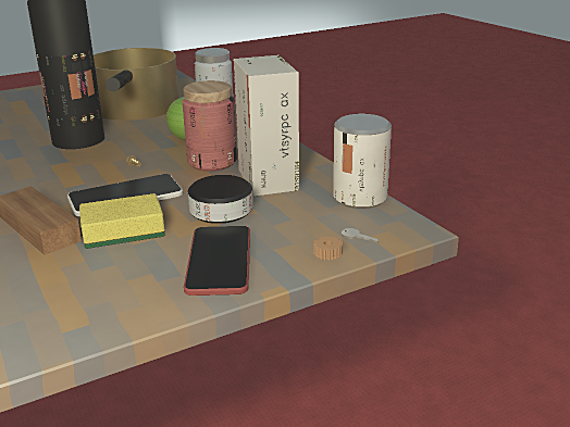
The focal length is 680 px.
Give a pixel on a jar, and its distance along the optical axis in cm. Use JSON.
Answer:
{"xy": [209, 125], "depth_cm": 98.7}

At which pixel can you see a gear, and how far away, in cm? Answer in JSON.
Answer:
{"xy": [327, 248], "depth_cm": 78.6}

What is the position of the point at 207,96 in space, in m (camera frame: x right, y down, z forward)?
(-0.112, -0.168, 0.970)

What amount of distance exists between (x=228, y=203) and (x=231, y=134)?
0.614 feet

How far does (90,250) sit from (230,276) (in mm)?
190

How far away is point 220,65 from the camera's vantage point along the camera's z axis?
1201mm

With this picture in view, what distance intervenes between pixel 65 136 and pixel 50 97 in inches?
2.65

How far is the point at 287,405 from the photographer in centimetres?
189.6

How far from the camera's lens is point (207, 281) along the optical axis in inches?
28.94

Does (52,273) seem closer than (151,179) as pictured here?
Yes

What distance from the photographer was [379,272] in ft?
2.588

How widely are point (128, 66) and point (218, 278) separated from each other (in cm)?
76.0

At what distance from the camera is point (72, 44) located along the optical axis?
1.047 meters

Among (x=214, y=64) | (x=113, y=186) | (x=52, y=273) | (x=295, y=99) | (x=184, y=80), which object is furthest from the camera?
(x=184, y=80)

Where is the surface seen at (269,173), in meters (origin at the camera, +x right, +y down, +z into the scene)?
(-0.022, -0.055, 0.934)

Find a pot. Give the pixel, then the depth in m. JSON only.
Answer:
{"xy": [143, 85], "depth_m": 1.220}

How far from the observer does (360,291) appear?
2.397 m

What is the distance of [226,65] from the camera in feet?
3.965

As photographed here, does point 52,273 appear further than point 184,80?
No

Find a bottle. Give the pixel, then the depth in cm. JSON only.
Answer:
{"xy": [64, 55], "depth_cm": 104.9}

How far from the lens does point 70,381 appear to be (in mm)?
638
